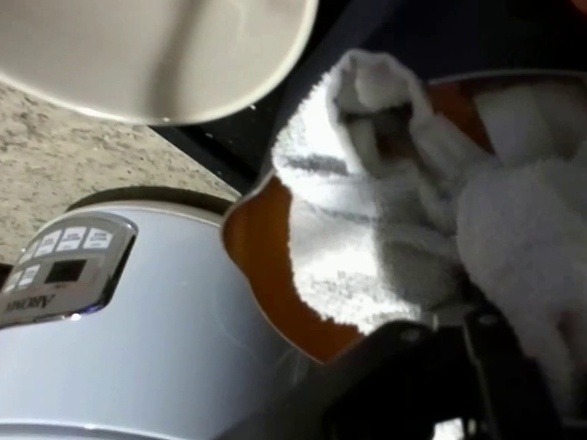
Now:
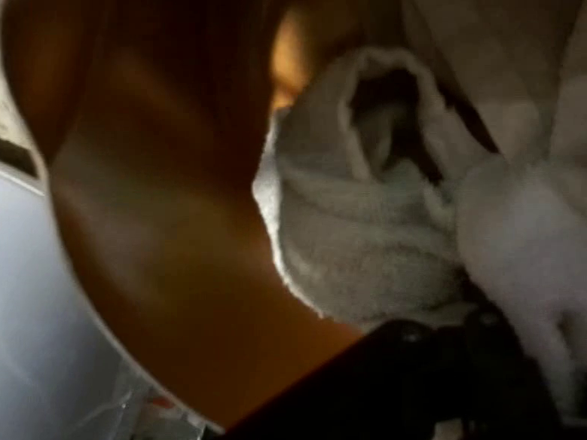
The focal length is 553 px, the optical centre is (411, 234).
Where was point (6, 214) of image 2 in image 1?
[202, 243]
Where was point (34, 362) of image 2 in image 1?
[242, 332]
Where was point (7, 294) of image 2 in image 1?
[217, 295]
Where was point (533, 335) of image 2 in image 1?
on the gripper
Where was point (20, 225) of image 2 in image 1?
[211, 248]
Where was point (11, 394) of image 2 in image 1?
[235, 354]
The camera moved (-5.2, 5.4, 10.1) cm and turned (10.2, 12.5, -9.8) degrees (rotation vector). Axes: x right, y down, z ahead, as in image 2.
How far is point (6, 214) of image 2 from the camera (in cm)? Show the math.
Same point in image 1: (202, 243)
Lens distortion: small
With the camera's turn undone = (202, 243) rotated by (-10.2, -12.5, 9.8) degrees = (38, 298)
Shift in y = 298 - 214 = 84 px
Pixels from centre = 298 - 234 = 64 px
Depth = (focal length · move down - pixels from centre · move ahead) / shift = (553 · 5.4 - 64 · 10.1) / 84 = (2986.2 - 646.4) / 84 = 2339.8 / 84 = 27.9 cm
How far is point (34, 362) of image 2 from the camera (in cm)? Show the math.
Same point in image 1: (242, 332)
Lens distortion: small
With the camera's turn undone = (242, 332) rotated by (-10.2, -12.5, 9.8) degrees = (60, 407)
Shift in y = 407 - 362 = 45 px
Pixels from centre = 407 - 234 = 173 px
Depth = (focal length · move down - pixels from centre · move ahead) / shift = (553 · 5.4 - 173 · 10.1) / 45 = (2986.2 - 1747.3) / 45 = 1238.9 / 45 = 27.5 cm
